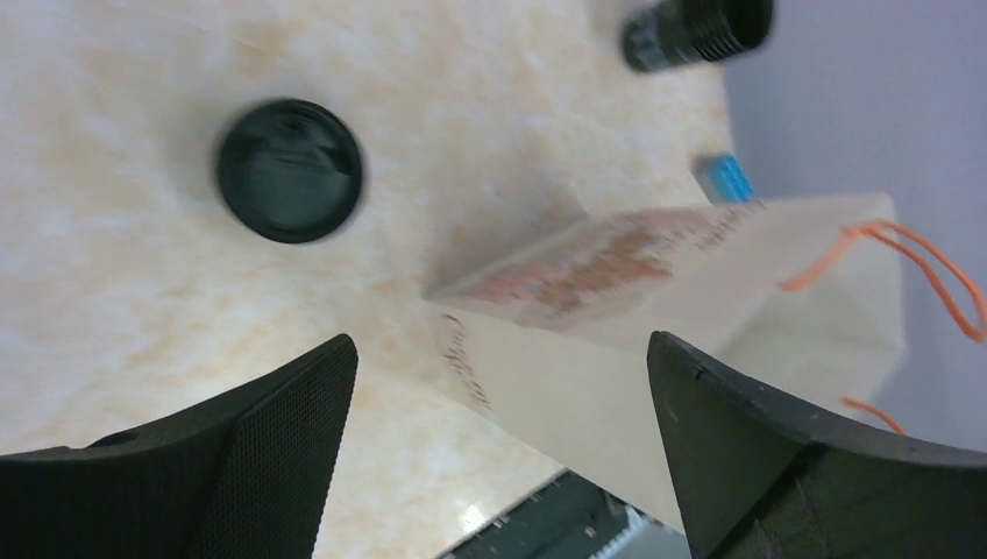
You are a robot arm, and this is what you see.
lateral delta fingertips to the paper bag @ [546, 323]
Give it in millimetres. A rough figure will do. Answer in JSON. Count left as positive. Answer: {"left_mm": -26}
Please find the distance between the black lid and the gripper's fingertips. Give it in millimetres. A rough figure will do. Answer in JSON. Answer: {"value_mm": 248}
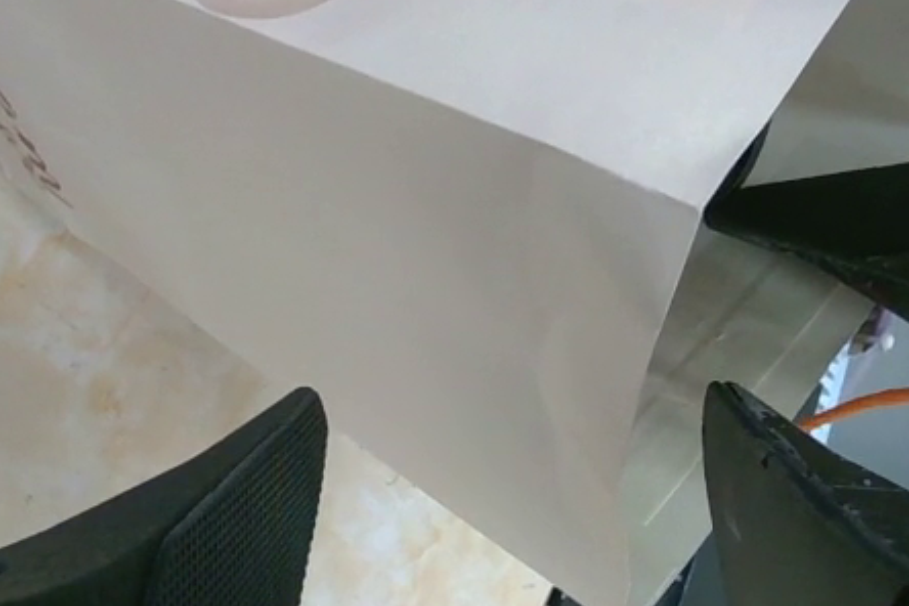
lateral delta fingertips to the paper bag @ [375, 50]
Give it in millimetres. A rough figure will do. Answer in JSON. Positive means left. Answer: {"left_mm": 23}
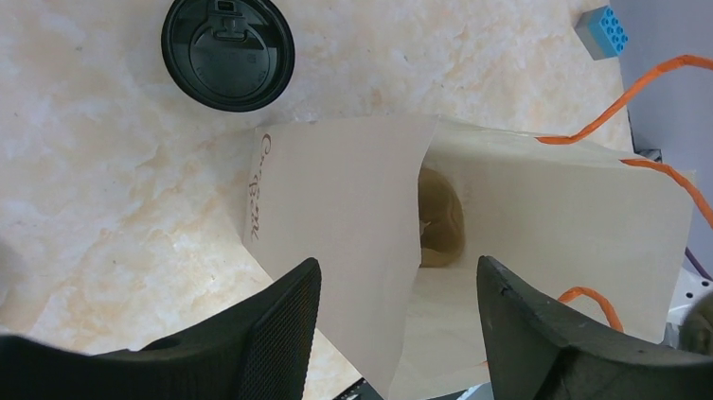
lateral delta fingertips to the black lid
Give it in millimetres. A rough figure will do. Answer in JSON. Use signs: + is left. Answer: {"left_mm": 132}
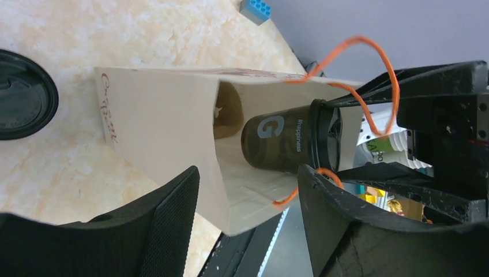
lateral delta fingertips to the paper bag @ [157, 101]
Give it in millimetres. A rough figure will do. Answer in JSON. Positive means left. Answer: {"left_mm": 76}
